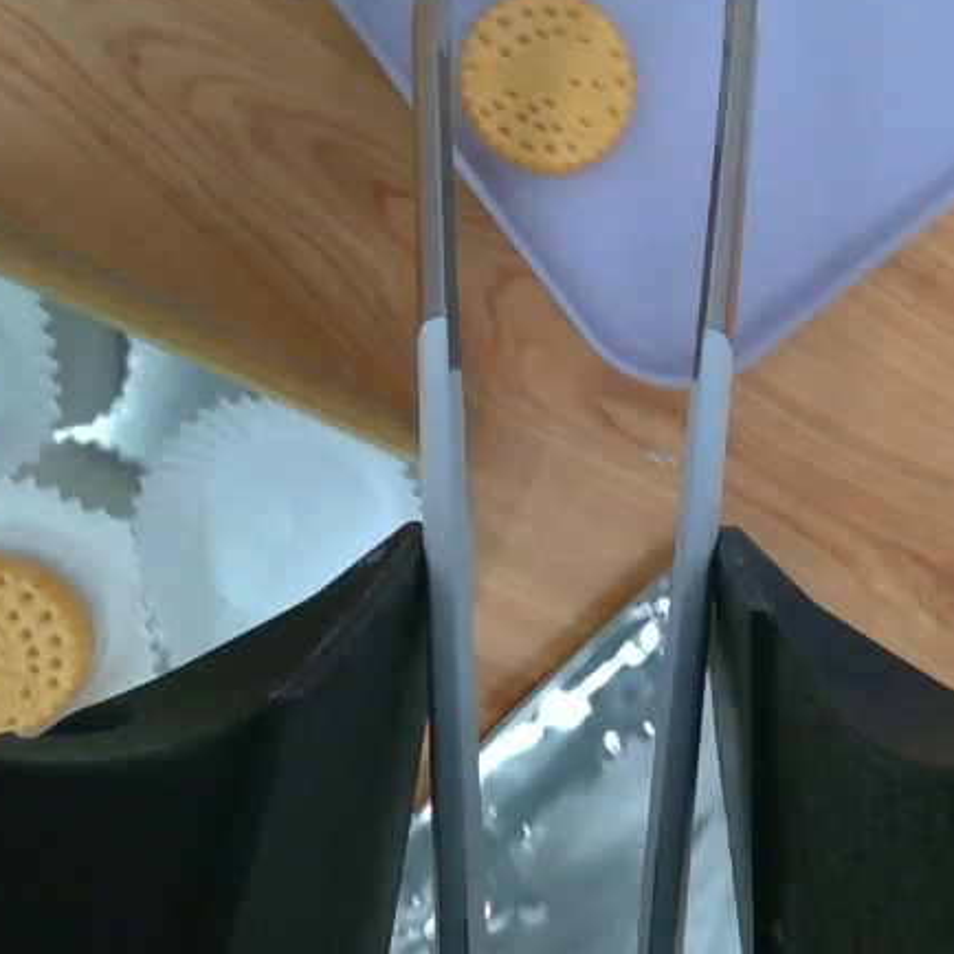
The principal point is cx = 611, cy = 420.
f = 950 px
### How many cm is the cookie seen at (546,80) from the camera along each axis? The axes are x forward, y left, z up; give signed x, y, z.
(25.5, 1.7, 9.2)

